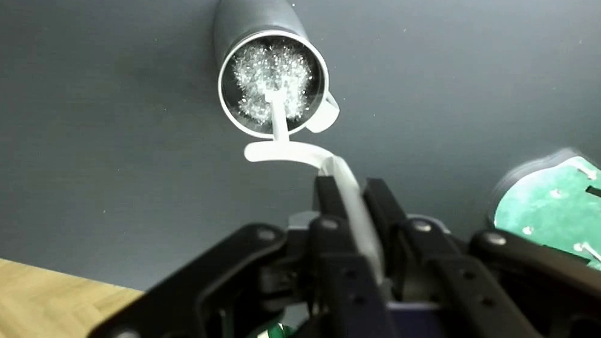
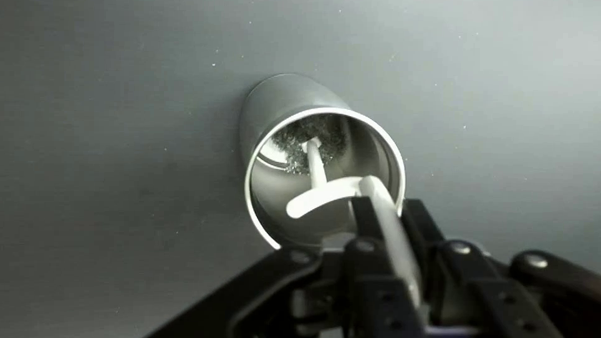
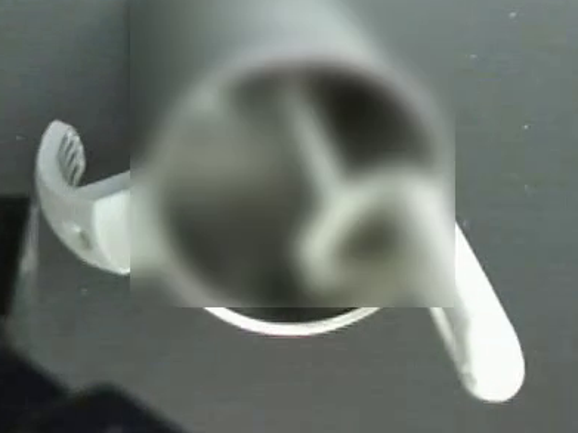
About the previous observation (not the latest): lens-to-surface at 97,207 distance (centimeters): 46.5
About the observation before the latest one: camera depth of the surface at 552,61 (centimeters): 47.6
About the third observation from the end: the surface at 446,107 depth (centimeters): 62.4
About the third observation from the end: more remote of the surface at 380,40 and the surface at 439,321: surface at 380,40
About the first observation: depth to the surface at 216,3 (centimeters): 51.9
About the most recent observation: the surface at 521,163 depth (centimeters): 56.9
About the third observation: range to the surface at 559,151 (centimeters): 56.9
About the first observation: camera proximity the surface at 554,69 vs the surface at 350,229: surface at 350,229
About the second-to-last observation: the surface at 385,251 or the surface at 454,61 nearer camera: surface at 385,251
